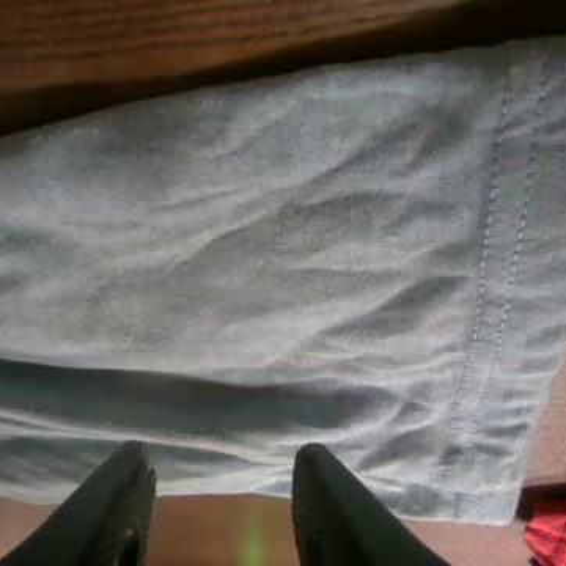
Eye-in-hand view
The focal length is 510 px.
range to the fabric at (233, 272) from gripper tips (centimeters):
6
